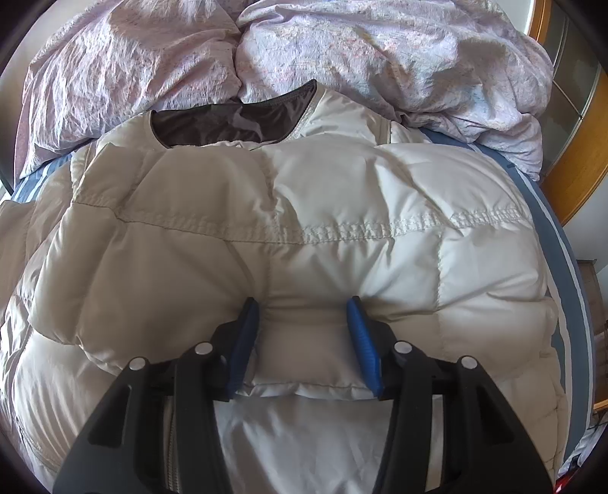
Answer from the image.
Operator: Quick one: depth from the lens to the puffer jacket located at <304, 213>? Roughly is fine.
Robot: Maybe 0.12 m.
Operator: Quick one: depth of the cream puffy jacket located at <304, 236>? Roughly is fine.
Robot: Maybe 0.11 m.
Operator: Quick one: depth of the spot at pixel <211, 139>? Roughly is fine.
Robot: Maybe 0.20 m.
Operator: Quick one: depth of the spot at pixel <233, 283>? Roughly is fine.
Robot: Maybe 0.10 m.
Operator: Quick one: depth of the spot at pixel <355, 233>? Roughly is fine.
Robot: Maybe 0.11 m.
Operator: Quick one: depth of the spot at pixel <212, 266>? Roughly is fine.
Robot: Maybe 0.10 m.
